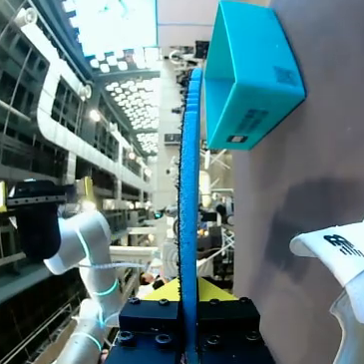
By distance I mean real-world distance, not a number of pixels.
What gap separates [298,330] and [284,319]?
68 millimetres

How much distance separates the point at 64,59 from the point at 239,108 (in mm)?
6739

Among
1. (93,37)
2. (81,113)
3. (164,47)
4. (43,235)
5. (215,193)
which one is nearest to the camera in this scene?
(43,235)

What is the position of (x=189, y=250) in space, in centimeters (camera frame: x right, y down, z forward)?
(0.3, 2.7, 8.0)

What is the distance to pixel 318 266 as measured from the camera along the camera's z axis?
284 millimetres

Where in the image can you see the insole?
(188, 156)

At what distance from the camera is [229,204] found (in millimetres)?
3496

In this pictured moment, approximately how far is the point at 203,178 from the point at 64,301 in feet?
19.755

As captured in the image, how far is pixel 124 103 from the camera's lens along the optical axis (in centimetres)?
755.6

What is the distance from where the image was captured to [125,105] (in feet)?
24.936

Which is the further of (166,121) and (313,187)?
(166,121)

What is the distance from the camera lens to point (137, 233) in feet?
24.653

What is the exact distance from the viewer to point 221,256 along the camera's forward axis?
287.3 centimetres

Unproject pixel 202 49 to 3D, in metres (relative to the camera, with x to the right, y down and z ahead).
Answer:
(0.533, -3.705, 4.981)

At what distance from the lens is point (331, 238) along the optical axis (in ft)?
0.281

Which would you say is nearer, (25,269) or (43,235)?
(43,235)

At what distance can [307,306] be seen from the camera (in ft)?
0.955

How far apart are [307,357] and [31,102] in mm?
6348
